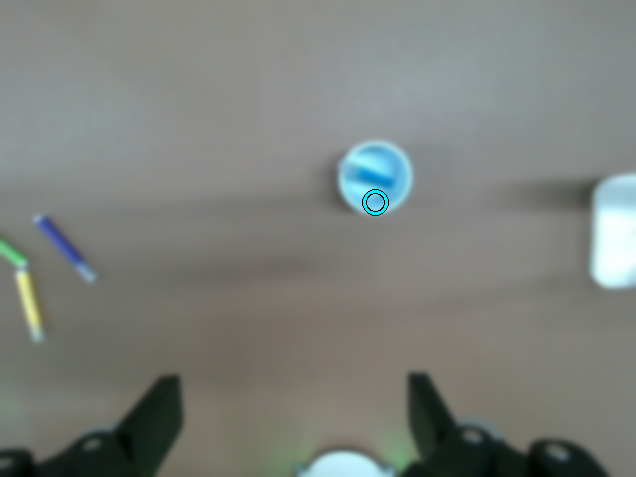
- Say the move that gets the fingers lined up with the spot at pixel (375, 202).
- 9.0cm right and 6.9cm up
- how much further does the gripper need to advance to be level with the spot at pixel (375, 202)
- 38.0cm
